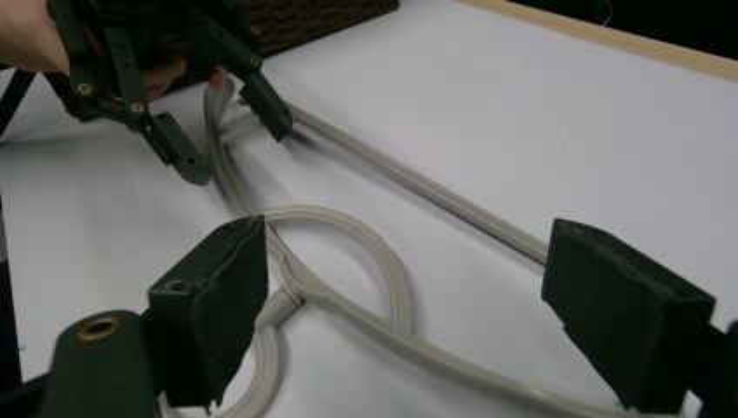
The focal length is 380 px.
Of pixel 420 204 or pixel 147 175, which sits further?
pixel 147 175

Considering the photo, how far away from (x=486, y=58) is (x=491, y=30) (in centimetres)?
6.7

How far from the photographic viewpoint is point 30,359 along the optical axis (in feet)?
0.619

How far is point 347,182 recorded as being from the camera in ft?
0.858

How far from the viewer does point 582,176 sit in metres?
0.248

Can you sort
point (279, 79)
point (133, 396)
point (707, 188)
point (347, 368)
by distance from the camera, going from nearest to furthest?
point (133, 396) → point (347, 368) → point (707, 188) → point (279, 79)

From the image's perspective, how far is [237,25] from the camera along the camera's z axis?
0.237 meters

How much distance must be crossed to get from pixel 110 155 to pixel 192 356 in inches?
12.13

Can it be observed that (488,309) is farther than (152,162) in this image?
No

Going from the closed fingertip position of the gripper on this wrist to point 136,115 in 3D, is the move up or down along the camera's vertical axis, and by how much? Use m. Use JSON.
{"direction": "up", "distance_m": 0.054}

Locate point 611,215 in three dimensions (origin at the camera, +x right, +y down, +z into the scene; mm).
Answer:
(145, 4, 223)

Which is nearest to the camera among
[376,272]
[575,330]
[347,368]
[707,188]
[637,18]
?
[575,330]

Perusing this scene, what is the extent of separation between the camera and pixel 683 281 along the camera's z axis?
2.69 inches

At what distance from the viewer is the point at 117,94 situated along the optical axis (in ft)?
0.661

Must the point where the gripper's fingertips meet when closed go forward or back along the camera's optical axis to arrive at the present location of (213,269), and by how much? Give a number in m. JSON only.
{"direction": "back", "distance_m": 0.045}

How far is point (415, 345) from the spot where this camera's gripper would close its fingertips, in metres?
0.088

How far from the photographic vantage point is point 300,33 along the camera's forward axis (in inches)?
16.02

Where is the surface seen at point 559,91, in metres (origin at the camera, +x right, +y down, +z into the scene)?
(0.163, -0.100, 0.320)

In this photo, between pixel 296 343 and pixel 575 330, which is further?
pixel 296 343

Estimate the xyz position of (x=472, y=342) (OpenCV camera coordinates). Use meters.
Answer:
(0.049, 0.062, 0.177)

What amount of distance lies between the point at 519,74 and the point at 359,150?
0.177m

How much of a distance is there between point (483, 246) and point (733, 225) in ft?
0.460

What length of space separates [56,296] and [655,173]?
1.223 ft

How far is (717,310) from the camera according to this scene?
178 millimetres

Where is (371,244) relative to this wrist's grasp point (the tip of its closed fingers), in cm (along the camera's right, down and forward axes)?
(-0.7, 1.4, 10.7)

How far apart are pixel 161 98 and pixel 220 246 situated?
349 millimetres

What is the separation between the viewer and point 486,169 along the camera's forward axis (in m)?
0.259
